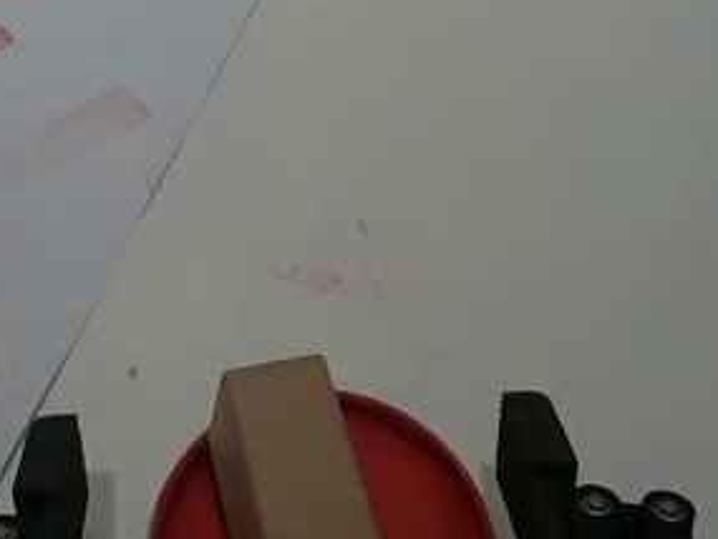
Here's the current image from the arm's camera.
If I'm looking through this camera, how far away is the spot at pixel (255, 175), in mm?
244 mm or so.
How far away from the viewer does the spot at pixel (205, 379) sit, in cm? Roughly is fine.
Its depth is about 22 cm.
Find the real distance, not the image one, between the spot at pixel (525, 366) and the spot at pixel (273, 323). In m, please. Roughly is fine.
That's roughly 0.06 m.
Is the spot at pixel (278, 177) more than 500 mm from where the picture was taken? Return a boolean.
false
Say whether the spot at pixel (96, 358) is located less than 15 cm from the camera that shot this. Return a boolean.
false
